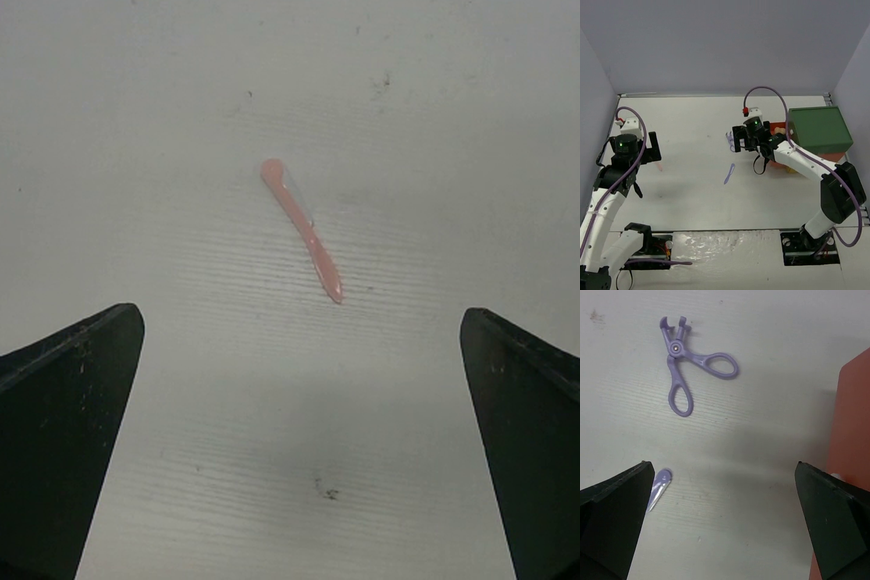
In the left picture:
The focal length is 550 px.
[INFO] the pink stick at (302, 230) ahead of fingertips along the tool axis (centimeters): 15.9
